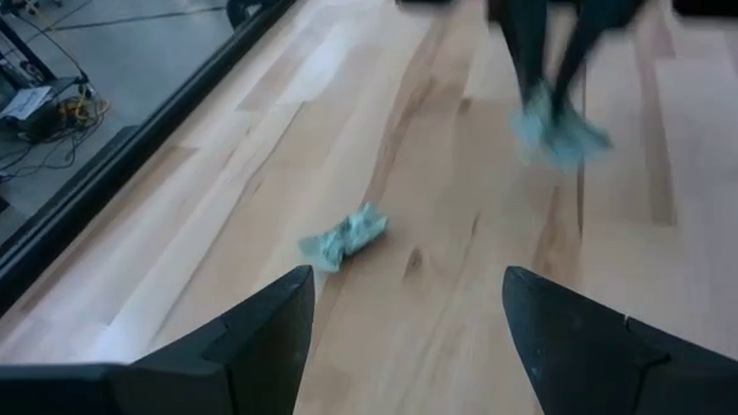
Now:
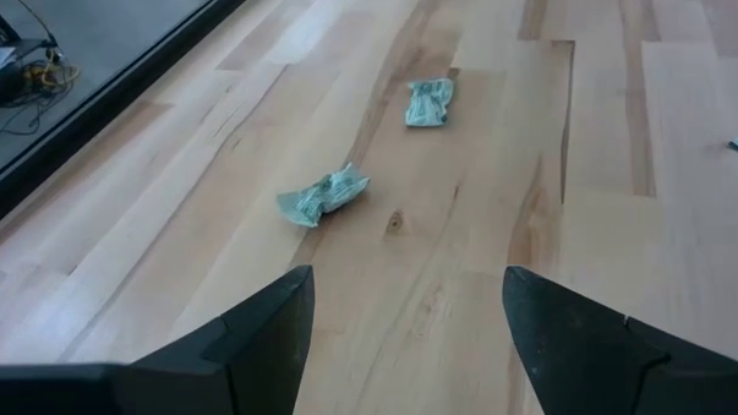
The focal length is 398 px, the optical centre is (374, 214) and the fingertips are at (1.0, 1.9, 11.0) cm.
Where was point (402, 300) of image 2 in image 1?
[424, 343]
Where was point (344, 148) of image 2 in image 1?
[361, 188]
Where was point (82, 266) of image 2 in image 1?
[121, 315]
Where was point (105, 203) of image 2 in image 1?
[139, 252]
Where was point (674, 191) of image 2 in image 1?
[695, 219]
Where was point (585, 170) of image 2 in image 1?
[604, 200]
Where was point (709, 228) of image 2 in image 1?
[734, 258]
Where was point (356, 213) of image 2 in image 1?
[376, 254]
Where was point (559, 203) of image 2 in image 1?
[578, 236]
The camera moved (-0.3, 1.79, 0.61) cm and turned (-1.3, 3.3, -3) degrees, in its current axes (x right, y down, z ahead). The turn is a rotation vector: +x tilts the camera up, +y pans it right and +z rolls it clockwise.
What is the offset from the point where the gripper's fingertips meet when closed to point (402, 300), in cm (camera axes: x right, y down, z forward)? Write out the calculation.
In image 1: (424, 343)
Lens distortion: small
Corrected for the turn = (424, 343) rotated by (1.3, -3.3, 3) degrees = (394, 334)
Shift in y = 334 − 300 = 34 px
Pixels from centre = 334 − 214 = 120 px
Depth = (focal length × move down − pixels from centre × move ahead) / shift = (398 × 1.79 − 120 × 0.61) / 34 = (712.42 − 73.2) / 34 = 639.22 / 34 = 18.8 cm
Right of the camera = (x − centre x) × depth / focal length = (402 − 374) × 18.8 / 398 = 1.3 cm
Down from the camera = (y − centre y) × depth / focal length = (300 − 214) × 18.8 / 398 = 4.1 cm
From the fingertips = (right, down, depth) − fingertips = (1.3, 4.1, 18.8) − (1.0, 1.9, 11.0) = (0.3, 2.2, 7.8) cm
Is that point where the fingertips would close? no
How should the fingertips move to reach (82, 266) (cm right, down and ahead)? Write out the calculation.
In image 1: (121, 315)
Lens distortion: small
Corrected for the turn = (121, 315) rotated by (1.3, -3.3, 3) degrees = (84, 295)
Shift in y = 295 − 266 = 29 px
Pixels from centre = 295 − 214 = 81 px
Depth = (focal length × move down − pixels from centre × move ahead) / shift = (398 × 1.79 − 81 × 0.61) / 29 = (712.42 − 49.41) / 29 = 663.01 / 29 = 22.9 cm
Right of the camera ≈ -17.0 cm
Down from the camera ≈ 3.0 cm
From the fingertips = (right, down, depth) − fingertips = (-17.0, 3.0, 22.9) − (1.0, 1.9, 11.0) = (-18.0, 1.1, 11.9) cm
Is that point where the fingertips would close? no
